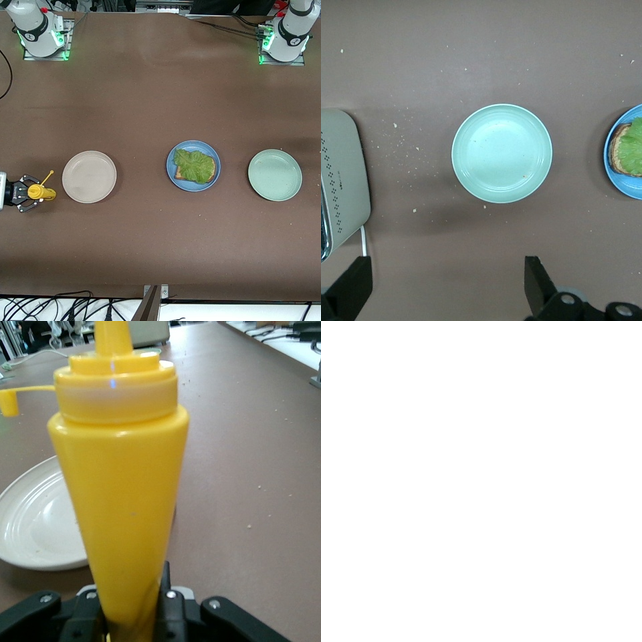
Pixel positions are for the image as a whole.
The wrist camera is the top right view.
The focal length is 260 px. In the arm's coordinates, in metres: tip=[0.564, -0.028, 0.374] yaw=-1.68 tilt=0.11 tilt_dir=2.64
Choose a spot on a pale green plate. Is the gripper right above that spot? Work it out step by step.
Pale green plate: pixel (502, 152)
Where the gripper would land: (468, 158)
Offset right in the picture ~ 0.070 m
Offset up in the picture ~ 0.011 m
Picture right, in the arm's axes = (cos(yaw), sin(yaw)) = (cos(-1.68), sin(-1.68)) = (-0.109, -0.994)
Picture up, in the arm's axes = (-sin(yaw), cos(yaw)) = (0.994, -0.109)
Move = offset right * picture right + offset up * picture up = 0.070 * (-0.109, -0.994) + 0.011 * (0.994, -0.109) = (0.003, -0.071) m
New position = tip + move = (0.564, -0.028) + (0.003, -0.071) = (0.567, -0.099) m
Length of the move = sqrt(0.003**2 + (-0.071)**2) = 0.071 m
Lined up (within 0.02 m)? 0.071 >= 0.02, so no
